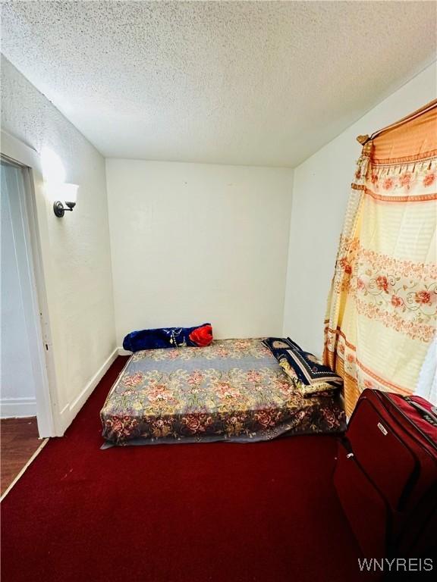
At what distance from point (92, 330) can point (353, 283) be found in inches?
94.6

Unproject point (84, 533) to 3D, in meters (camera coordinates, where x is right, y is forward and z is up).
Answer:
(-0.68, 1.17, -1.24)

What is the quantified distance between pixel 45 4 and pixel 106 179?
1.86m

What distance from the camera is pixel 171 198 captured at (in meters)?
2.80

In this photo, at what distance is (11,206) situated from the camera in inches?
56.7

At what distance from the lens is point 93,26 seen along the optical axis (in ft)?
3.31

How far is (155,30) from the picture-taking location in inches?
40.4

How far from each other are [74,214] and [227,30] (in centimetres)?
166

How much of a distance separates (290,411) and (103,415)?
1.40m

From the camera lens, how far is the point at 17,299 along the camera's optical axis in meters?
1.80

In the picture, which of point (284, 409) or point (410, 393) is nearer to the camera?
point (410, 393)

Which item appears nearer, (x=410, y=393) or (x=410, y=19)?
(x=410, y=19)

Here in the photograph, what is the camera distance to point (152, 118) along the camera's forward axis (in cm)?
177

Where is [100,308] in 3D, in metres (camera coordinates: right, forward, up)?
(-1.32, 2.54, -0.20)

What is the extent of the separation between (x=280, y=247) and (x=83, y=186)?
2.33 m

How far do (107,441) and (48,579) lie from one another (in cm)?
72

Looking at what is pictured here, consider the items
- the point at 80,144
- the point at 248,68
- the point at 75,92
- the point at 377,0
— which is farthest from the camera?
the point at 80,144

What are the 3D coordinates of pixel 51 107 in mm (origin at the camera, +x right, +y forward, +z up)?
(-1179, 1615, 1297)

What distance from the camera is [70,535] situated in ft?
3.80

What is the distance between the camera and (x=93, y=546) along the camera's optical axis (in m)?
1.12

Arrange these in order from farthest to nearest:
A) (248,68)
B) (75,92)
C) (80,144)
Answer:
(80,144)
(75,92)
(248,68)

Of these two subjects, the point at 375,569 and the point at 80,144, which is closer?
the point at 375,569

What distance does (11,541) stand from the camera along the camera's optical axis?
3.68 feet
